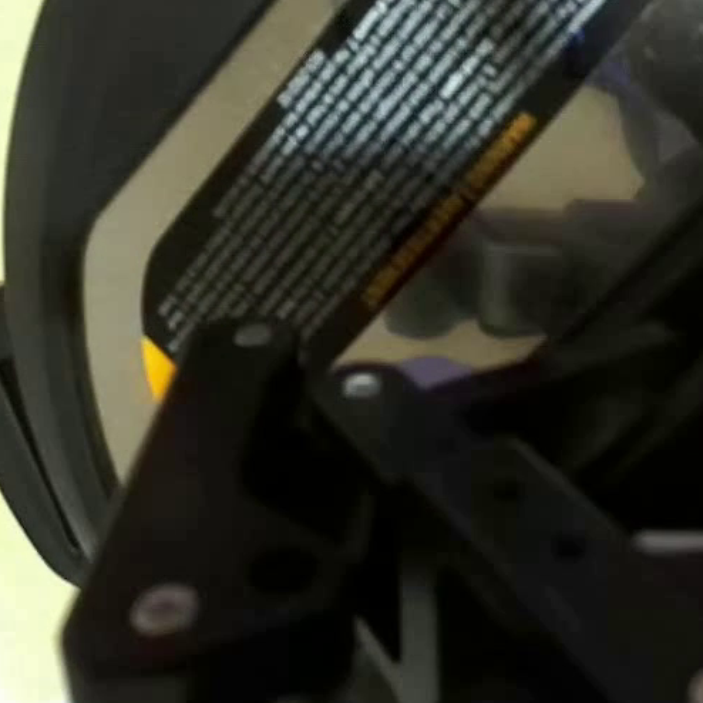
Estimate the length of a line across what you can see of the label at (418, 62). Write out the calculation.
Real size ≈ 3.5 cm
Opposite edges: (347, 0), (521, 151)
Size in the image = √((521 − 347)² + (151 − 0)²) = 230 px
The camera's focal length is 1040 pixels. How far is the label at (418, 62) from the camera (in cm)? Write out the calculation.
Distance from the camera = focal length × real size ÷ size in the image = 1040 × 3.5 ÷ 230 = 15.8 cm
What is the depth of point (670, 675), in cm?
7.1
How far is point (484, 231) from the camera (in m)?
0.16
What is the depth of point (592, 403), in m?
0.12
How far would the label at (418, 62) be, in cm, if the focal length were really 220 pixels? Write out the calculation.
Distance from the camera = focal length × real size ÷ size in the image = 220 × 3.5 ÷ 230 = 3.3 cm
